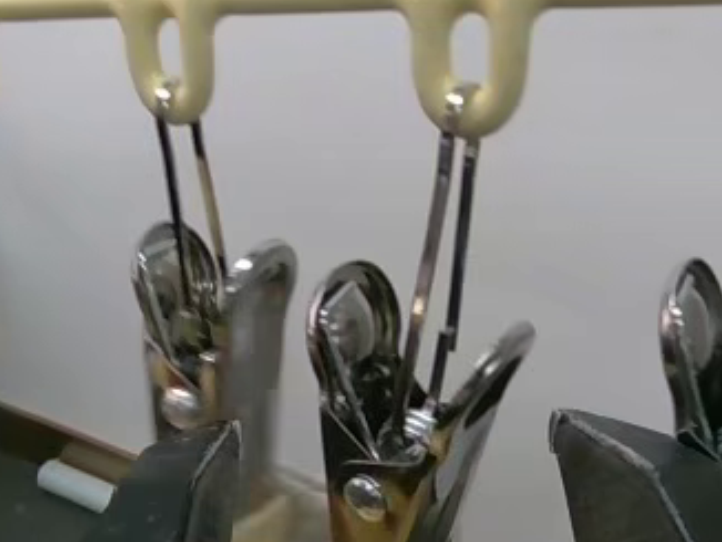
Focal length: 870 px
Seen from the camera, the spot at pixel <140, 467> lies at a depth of 3.3 inches.
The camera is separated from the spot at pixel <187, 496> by 3.1 inches.
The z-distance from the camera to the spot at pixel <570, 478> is 4.1 inches.
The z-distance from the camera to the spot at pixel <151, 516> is 3.0 inches.
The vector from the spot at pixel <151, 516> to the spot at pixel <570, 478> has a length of 2.1 inches.
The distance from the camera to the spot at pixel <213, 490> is 3.4 inches.
